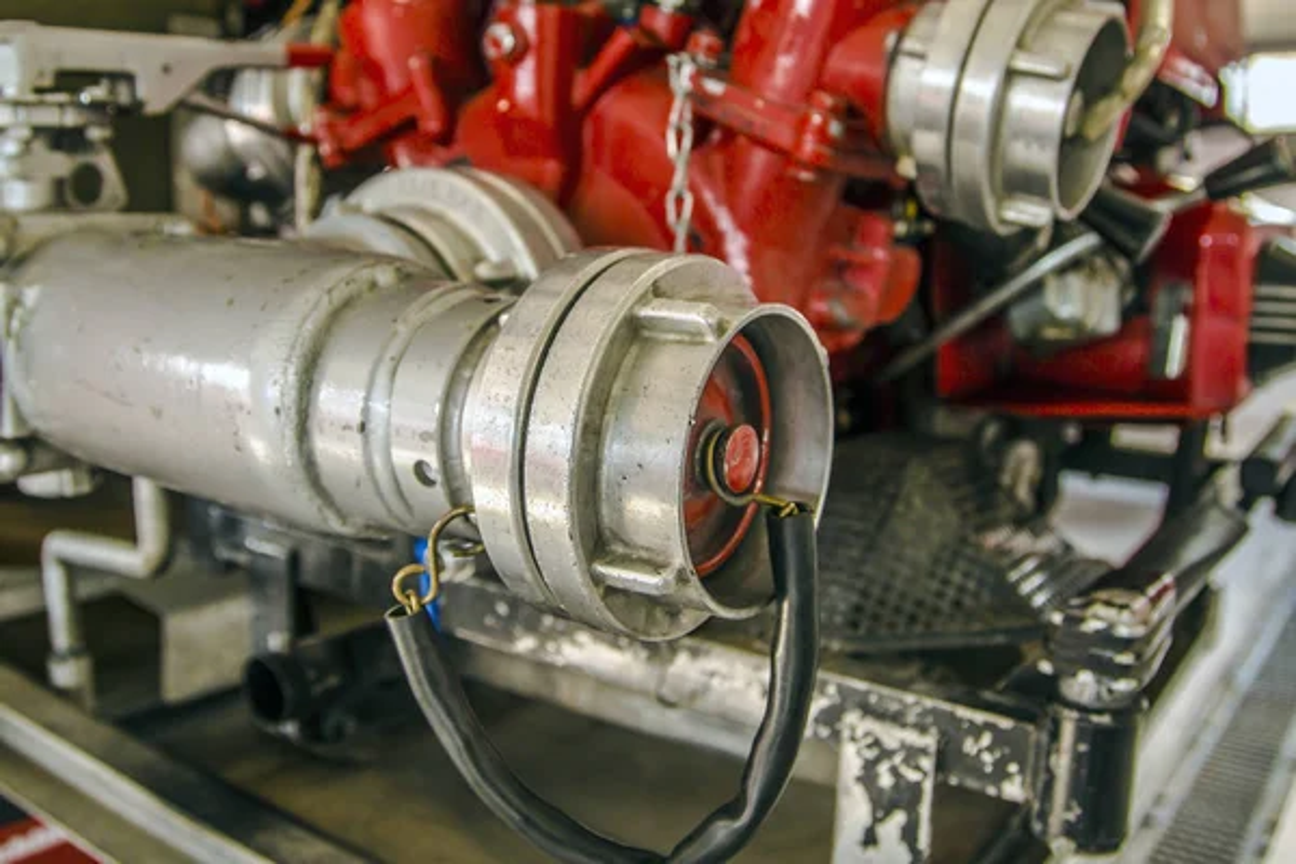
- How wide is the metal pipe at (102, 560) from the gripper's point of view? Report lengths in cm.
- 6.5 cm.
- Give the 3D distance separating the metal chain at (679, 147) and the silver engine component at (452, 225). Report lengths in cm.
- 13.4 cm.
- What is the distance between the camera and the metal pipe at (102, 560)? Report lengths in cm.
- 103.5 cm.
